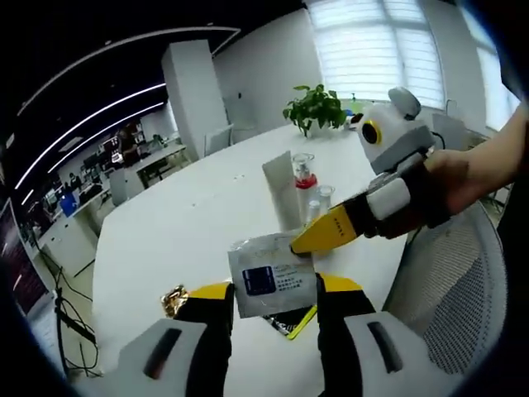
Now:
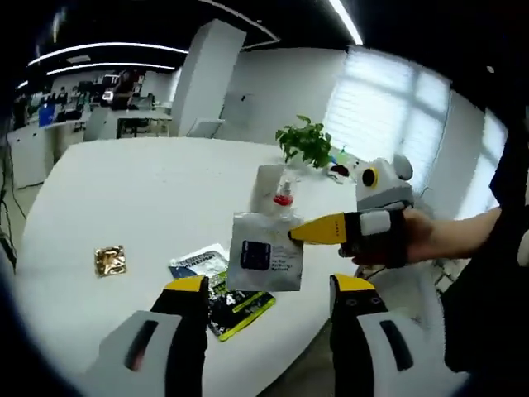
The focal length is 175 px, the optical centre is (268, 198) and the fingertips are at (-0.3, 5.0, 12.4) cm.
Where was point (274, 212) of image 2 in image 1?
[301, 199]
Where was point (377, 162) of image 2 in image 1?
[373, 112]
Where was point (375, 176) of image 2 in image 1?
[377, 130]
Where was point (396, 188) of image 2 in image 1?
[405, 137]
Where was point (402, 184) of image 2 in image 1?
[412, 126]
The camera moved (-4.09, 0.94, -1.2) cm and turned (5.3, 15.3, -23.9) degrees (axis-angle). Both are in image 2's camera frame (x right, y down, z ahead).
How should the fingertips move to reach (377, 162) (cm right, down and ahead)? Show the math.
Match in image 1: (373, 112)
Lens distortion: too large to triangulate
Depth ≈ 19.6 cm
Right of the camera ≈ 14.4 cm
Down from the camera ≈ -4.7 cm
From the fingertips = (right, down, depth) - fingertips = (14.4, -4.7, 19.6) - (-0.3, 5.0, 12.4) = (14.7, -9.7, 7.2) cm
Between the fingers? no
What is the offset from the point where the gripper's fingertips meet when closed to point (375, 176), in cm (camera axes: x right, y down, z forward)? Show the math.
Match in image 1: (377, 130)
Lens distortion: too large to triangulate
Depth ≈ 19.5 cm
Right of the camera ≈ 13.9 cm
Down from the camera ≈ -2.8 cm
From the fingertips = (right, down, depth) - fingertips = (13.9, -2.8, 19.5) - (-0.3, 5.0, 12.4) = (14.2, -7.8, 7.1) cm
Between the fingers? no
